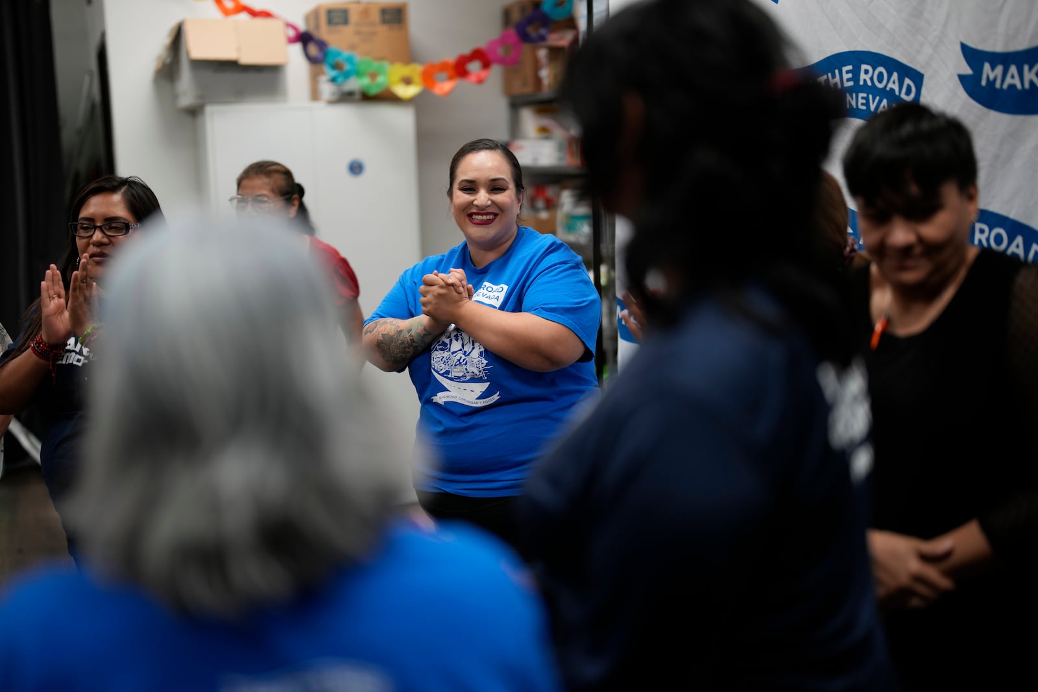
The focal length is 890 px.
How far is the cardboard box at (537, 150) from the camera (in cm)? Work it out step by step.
Opposite edges: (508, 147), (564, 147)
Real size ≈ 31.6 cm
Size in the image = 564 - 508 = 56 px
Depth = focal length * real size / size in the image = 890 * 31.6 / 56 = 502.2 cm
